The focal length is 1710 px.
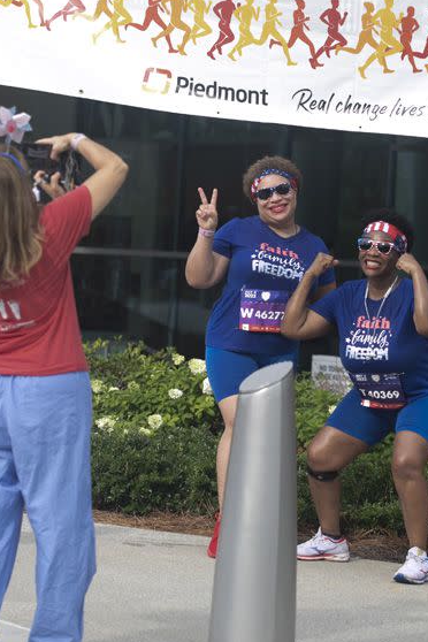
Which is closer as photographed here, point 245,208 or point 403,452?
point 403,452

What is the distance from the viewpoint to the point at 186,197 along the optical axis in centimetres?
1896

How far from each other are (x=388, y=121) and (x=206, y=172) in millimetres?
10909

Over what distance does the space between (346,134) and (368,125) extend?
1091 cm

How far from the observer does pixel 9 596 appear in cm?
703

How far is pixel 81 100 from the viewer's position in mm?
18732

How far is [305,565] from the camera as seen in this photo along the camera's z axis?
802 centimetres

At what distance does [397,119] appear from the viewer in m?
8.08

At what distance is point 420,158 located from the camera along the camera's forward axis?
63.2 ft

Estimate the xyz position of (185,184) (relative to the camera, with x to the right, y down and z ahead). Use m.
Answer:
(-0.31, -1.51, 18.93)

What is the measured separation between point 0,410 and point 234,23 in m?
3.14

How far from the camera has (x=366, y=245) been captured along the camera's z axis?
25.4ft

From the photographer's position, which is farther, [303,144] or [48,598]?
[303,144]

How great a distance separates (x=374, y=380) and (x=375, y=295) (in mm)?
388

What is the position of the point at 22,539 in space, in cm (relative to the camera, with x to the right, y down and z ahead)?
(-94, 107, 840)

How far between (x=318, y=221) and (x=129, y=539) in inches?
426

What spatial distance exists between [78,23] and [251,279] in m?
1.46

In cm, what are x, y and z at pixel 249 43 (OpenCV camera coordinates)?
(17, -132, 809)

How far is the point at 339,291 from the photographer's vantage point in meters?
7.85

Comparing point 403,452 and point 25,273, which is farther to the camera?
point 403,452

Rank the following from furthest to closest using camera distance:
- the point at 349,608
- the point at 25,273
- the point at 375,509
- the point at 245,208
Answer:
the point at 245,208, the point at 375,509, the point at 349,608, the point at 25,273

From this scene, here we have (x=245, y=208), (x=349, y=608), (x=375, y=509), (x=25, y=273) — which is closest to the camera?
(x=25, y=273)

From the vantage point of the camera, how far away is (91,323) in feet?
62.2
